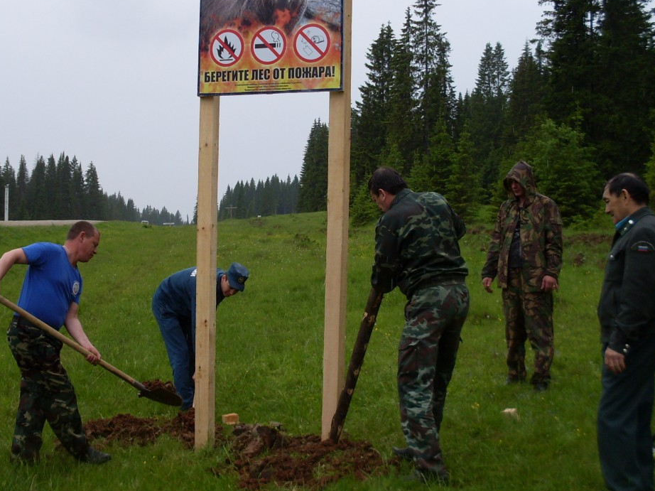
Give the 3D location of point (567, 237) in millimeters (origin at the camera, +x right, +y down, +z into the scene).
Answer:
(7429, -249, 20465)

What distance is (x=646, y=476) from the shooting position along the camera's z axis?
4078 mm

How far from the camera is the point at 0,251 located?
22365 mm

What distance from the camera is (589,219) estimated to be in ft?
72.9

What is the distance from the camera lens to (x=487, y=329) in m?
10.6

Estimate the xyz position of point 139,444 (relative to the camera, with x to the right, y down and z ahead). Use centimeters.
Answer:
(-174, 184, 604)

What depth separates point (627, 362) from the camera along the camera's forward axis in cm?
411

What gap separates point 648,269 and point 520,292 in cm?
336

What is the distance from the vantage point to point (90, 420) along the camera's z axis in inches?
264

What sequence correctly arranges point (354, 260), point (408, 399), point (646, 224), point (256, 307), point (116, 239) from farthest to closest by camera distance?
point (116, 239)
point (354, 260)
point (256, 307)
point (408, 399)
point (646, 224)

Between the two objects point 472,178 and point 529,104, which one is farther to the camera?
point 529,104

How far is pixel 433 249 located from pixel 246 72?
2.30 m

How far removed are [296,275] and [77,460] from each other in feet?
34.4

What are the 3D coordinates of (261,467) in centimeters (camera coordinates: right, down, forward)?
(-52, 175, 519)

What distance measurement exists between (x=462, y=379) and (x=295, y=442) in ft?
9.13

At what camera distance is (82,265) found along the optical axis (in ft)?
70.6

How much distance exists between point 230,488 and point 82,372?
15.1 ft

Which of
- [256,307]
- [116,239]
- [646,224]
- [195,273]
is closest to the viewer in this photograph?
[646,224]

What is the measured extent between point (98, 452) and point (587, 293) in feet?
32.7

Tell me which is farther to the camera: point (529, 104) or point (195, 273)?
point (529, 104)

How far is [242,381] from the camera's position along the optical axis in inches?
329

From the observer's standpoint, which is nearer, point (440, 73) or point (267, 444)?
point (267, 444)

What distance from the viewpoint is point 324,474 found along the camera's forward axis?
496cm
